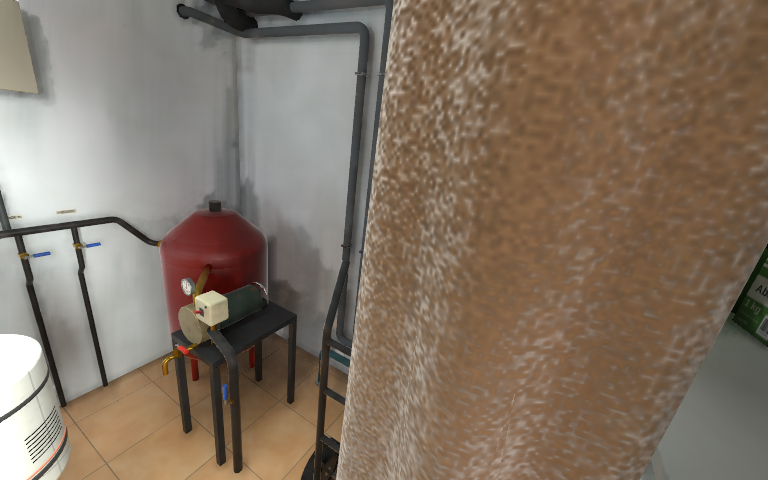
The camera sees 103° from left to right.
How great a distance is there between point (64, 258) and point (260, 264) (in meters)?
0.853

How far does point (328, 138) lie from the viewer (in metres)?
1.664

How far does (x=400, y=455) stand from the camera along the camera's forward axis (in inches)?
7.89

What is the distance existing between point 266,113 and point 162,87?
1.675 ft

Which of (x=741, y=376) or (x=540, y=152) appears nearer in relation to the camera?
(x=540, y=152)

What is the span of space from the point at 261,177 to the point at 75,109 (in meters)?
0.873

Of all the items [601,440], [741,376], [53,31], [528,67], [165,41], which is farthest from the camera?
[165,41]

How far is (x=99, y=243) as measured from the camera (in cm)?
146.4

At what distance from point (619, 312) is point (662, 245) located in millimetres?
33

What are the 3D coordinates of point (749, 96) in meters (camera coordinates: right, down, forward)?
(0.121, -0.047, 0.102)

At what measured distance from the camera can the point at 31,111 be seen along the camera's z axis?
1236 mm

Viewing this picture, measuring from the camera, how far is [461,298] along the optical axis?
14.0 centimetres

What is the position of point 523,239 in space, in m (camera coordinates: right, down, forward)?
(0.055, 0.000, 0.121)

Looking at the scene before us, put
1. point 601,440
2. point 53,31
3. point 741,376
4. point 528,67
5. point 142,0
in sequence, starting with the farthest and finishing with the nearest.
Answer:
1. point 142,0
2. point 53,31
3. point 741,376
4. point 601,440
5. point 528,67

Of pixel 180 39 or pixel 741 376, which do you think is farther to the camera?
pixel 180 39

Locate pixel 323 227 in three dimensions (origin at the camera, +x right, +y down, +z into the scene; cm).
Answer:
(-35.9, -7.4, 182.7)

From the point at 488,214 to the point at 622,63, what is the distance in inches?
2.53

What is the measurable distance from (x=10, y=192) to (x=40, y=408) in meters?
1.048

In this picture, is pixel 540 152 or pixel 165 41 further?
pixel 165 41

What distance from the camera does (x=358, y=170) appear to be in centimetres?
161.3

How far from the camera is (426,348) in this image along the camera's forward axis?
16.6 cm

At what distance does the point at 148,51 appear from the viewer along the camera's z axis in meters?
1.504

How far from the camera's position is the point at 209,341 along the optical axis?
1.321 metres
